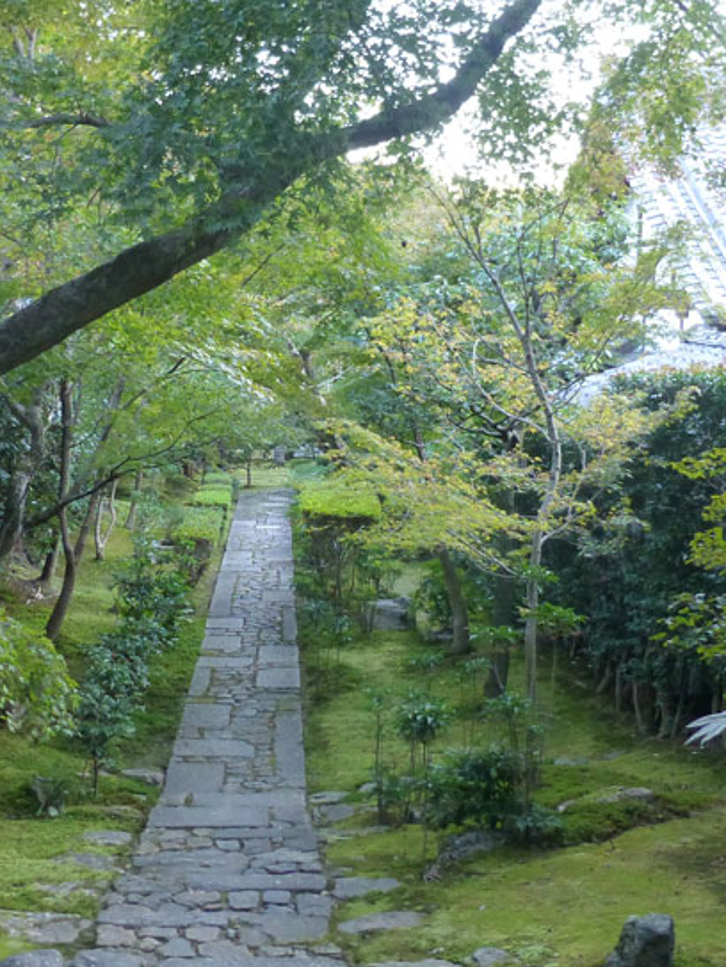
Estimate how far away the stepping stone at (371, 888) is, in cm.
668.0
